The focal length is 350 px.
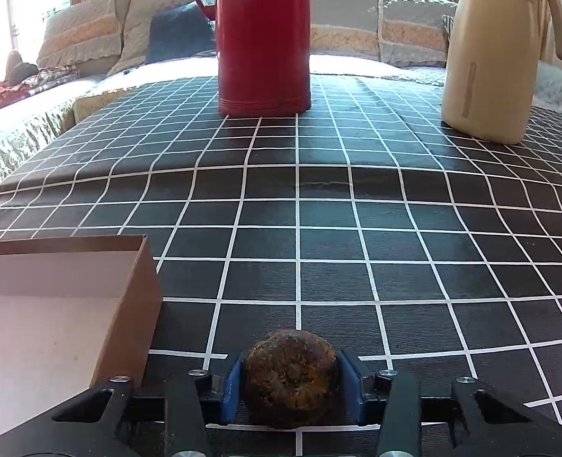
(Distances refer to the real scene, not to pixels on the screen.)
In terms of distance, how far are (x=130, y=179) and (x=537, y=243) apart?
1.260 ft

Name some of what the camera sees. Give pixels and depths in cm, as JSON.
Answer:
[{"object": "bench", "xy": [435, 254], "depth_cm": 24.1}, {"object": "rough brown fruit", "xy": [291, 379], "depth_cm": 12.1}, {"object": "red flask", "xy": [263, 31], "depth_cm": 41.1}, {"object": "cream jug", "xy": [492, 55], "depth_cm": 35.3}, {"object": "open cardboard box", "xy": [123, 306], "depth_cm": 14.1}]

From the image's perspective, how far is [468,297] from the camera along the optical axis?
0.203 m

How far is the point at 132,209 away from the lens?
29.6 cm

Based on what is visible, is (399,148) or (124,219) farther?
(399,148)

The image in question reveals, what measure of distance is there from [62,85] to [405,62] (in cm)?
177.7

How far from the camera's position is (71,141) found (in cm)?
44.1

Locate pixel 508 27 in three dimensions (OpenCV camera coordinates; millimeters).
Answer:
(279, -267, 326)

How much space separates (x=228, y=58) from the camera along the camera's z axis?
43.9 centimetres

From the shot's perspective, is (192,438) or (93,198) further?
(93,198)

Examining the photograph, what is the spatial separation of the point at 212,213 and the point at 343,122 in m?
0.233

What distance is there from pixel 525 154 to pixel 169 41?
5.600ft

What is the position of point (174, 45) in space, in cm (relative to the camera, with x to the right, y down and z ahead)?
(-53.3, -93.3, 156.0)

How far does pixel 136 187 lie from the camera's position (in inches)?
12.71

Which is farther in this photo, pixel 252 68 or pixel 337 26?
pixel 337 26

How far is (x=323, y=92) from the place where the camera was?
58.7cm

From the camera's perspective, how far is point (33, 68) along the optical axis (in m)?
1.467

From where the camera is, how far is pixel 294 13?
1.338 ft
